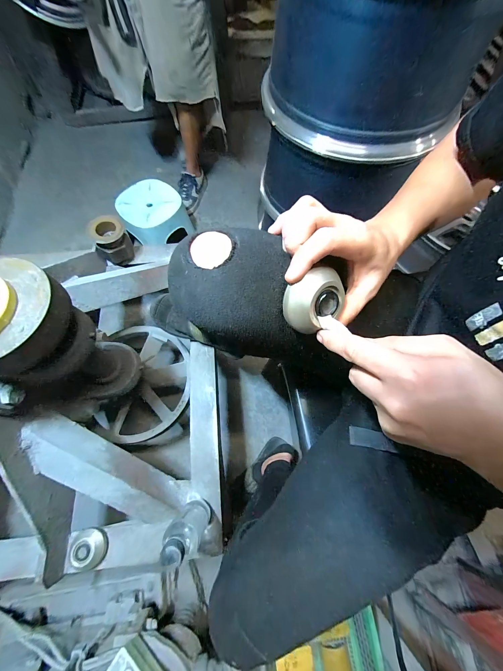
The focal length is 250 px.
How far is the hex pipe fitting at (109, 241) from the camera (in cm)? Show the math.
Edges: (99, 217), (124, 266)
Actual size ≈ 14.7 cm
Size in pixels = sqrt((124 - 99)^2 + (266 - 217)^2) = 55 px
Distance from the camera = focal length * actual size / size in pixels = 250 * 14.7 / 55 = 66.8 cm
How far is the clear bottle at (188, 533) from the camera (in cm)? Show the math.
Edges: (199, 499), (170, 566)
Actual size ≈ 12.3 cm
Size in pixels = sqrt((199 - 170)^2 + (566 - 499)^2) = 73 px
Distance from the camera = focal length * actual size / size in pixels = 250 * 12.3 / 73 = 42.1 cm
